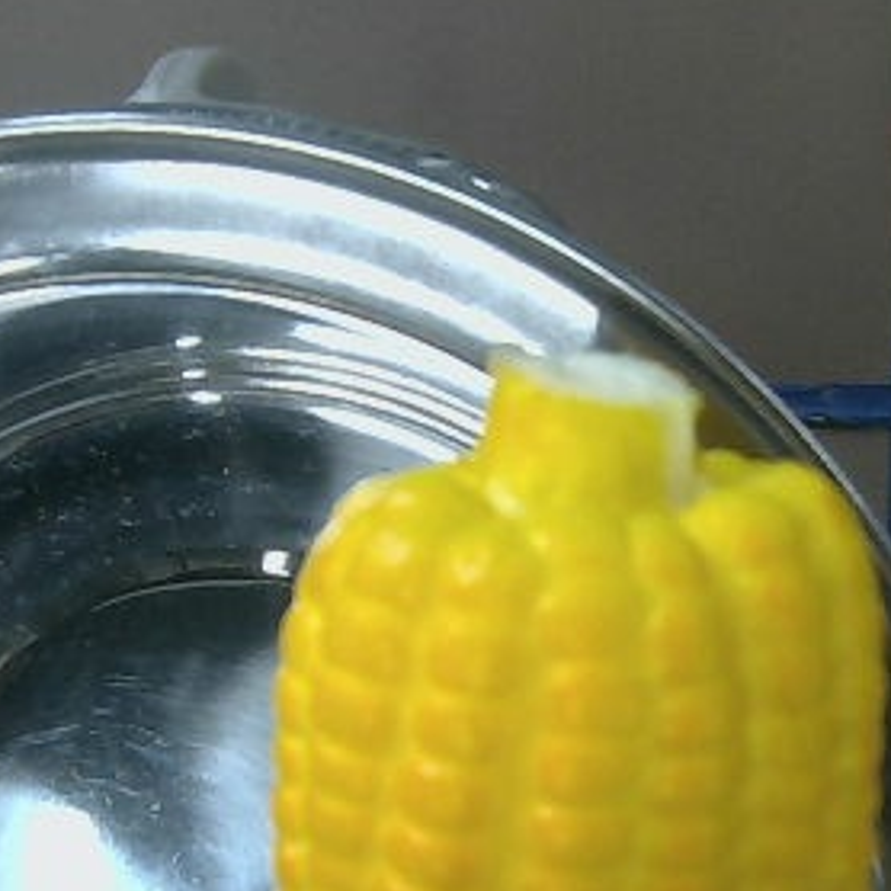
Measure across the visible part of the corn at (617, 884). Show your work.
Actual span ≈ 4.5 cm
Edge pixels: (280, 884), (866, 884)
Apparent span = 866 - 280 = 586 px
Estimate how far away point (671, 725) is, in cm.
10.1
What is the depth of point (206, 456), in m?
0.241
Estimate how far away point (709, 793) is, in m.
0.103
